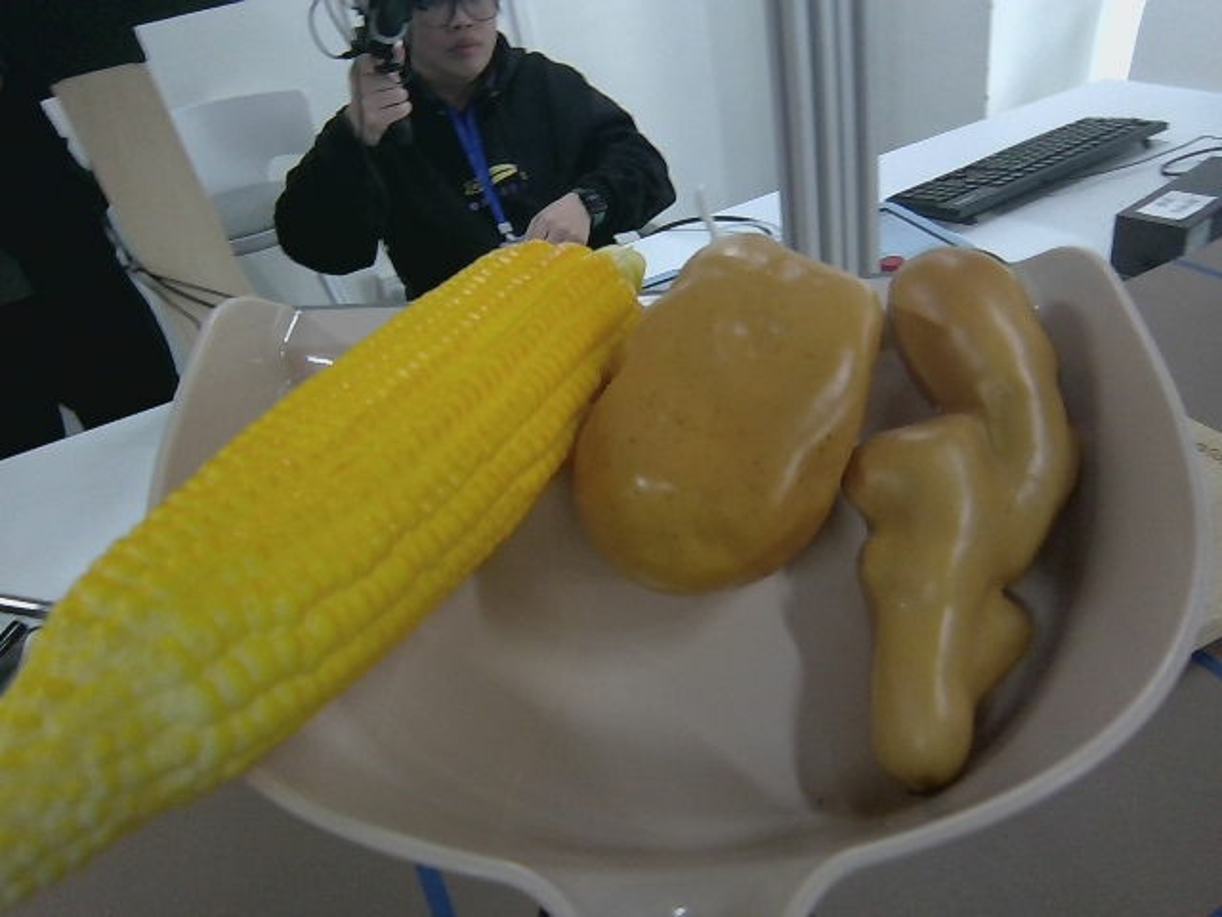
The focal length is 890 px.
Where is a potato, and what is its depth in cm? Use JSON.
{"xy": [715, 447], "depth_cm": 18.5}
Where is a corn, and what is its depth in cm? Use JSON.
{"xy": [354, 505], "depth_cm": 16.0}
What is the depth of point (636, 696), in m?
0.206
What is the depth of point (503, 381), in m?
0.184
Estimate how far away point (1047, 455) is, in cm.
18.4
